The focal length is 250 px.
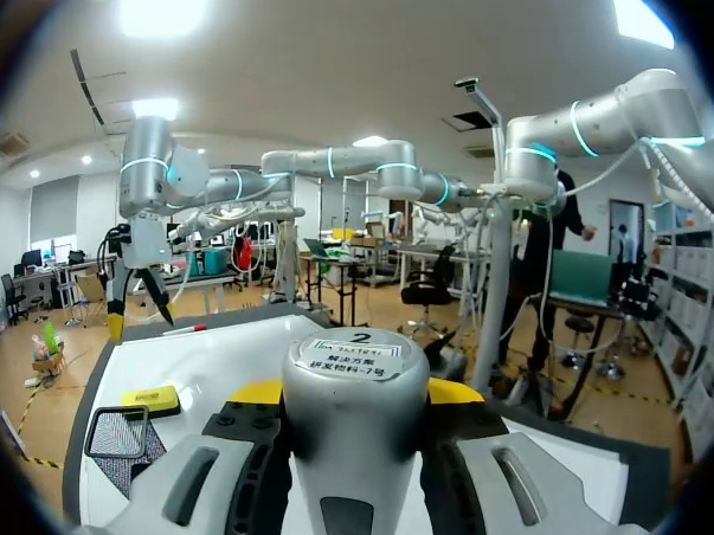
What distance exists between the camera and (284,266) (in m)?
2.394

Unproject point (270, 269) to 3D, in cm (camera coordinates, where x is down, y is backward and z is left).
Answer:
(3.0, -465.0, 166.9)

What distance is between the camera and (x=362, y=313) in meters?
3.111

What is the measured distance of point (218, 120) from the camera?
2.689 metres

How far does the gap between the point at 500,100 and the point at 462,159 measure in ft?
7.997

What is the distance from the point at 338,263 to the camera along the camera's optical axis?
234.6 cm

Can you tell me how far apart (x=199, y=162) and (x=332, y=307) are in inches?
112.43

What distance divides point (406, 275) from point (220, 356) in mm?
3672

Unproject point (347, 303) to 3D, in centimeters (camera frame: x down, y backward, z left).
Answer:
(48.9, -337.2, 12.8)

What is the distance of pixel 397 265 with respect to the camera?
488.9cm

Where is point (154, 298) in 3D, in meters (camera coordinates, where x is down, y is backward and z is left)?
(0.056, -0.353, 0.379)

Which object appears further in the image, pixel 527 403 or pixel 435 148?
pixel 435 148

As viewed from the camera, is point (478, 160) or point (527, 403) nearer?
point (527, 403)

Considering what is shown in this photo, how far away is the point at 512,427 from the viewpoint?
0.260 metres

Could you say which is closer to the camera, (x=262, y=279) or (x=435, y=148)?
(x=435, y=148)

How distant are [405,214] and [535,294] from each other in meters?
5.045

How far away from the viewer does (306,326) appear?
680 mm

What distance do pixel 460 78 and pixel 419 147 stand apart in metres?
2.267

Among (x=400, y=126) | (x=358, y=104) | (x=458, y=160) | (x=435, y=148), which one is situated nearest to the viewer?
(x=358, y=104)

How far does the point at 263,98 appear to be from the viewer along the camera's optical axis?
2.361 meters

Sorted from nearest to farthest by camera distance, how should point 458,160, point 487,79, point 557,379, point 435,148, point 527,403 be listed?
point 527,403 < point 557,379 < point 487,79 < point 435,148 < point 458,160

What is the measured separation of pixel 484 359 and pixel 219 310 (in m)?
1.604

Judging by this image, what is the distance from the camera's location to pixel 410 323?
2.630 m
